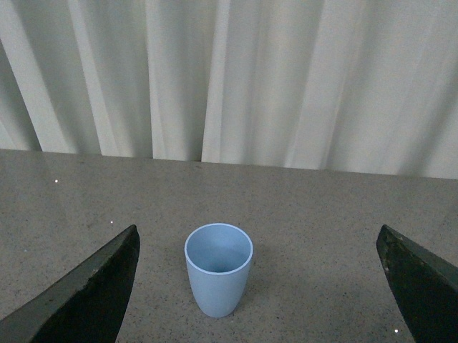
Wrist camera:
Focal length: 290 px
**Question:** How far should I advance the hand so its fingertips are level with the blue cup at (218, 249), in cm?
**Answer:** 20 centimetres.

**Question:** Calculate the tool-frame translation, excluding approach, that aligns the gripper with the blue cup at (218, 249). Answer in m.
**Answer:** Left by 0.02 metres; down by 0.20 metres.

